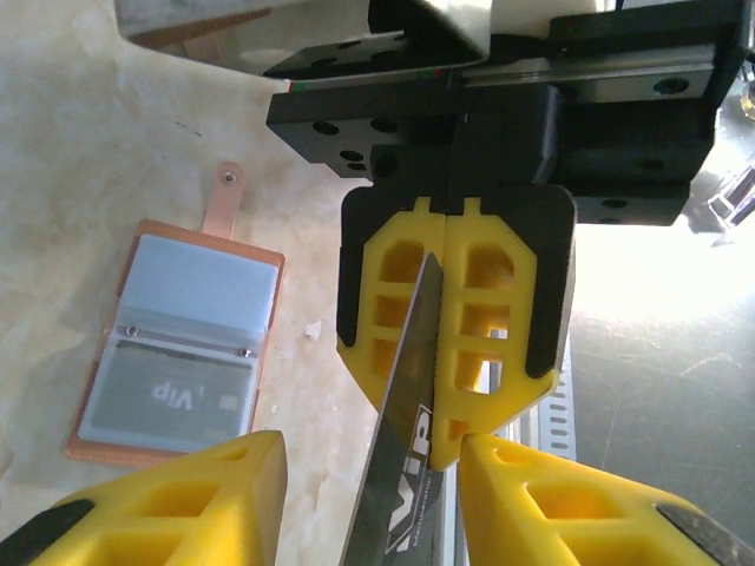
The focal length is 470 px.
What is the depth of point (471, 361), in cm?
10.7
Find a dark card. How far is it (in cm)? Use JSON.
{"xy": [408, 389], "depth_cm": 9.4}
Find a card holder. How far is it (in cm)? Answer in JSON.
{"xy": [203, 285], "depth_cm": 31.9}
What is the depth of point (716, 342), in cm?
51.1
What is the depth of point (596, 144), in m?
0.109
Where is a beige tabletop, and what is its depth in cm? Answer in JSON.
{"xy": [107, 142], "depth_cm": 33.2}
